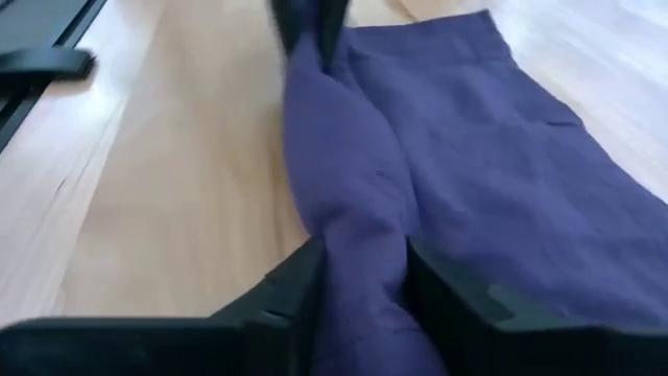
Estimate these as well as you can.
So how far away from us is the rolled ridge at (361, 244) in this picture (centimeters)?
~9.2 centimeters
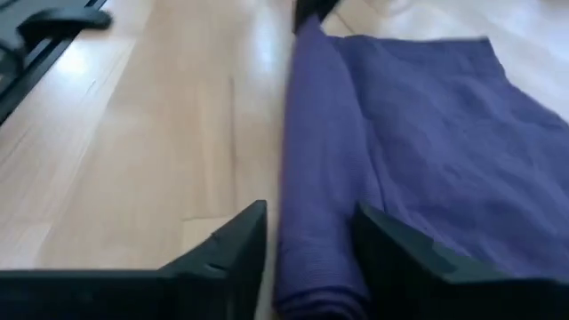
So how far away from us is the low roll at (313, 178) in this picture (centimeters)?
~12.1 centimeters
